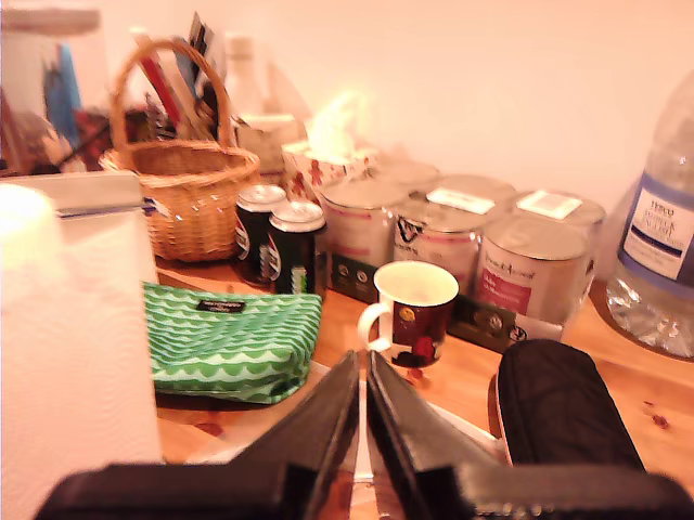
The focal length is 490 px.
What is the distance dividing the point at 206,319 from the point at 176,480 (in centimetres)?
47.9

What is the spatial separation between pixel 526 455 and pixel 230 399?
24.0cm

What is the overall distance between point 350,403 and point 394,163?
0.616 meters

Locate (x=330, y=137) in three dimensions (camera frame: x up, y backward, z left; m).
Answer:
(0.184, -0.716, 0.036)

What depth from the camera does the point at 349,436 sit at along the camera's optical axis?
0.106m

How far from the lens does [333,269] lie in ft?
1.953

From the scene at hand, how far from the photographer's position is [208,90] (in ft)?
2.543

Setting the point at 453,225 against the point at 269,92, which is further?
the point at 269,92

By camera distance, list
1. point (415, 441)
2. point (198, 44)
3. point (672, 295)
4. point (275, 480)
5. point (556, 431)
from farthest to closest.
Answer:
point (198, 44)
point (672, 295)
point (556, 431)
point (415, 441)
point (275, 480)

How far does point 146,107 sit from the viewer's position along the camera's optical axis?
0.863m

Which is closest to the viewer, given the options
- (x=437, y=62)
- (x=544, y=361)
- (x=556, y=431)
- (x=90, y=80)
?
(x=556, y=431)

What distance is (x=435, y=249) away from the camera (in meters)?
0.511

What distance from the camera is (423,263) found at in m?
0.511

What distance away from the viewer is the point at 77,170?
2.779 ft

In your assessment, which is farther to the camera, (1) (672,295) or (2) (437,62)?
(2) (437,62)

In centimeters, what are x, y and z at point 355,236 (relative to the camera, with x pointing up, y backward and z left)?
(3.0, -56.4, -0.1)

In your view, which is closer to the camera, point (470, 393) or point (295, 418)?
point (295, 418)

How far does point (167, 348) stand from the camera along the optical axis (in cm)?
45.8

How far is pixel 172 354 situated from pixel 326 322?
0.171 metres

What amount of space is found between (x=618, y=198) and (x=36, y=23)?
32.59 inches

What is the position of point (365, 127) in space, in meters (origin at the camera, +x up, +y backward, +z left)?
(0.203, -0.736, -0.017)

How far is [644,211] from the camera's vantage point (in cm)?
50.3

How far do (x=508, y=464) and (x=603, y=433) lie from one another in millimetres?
73
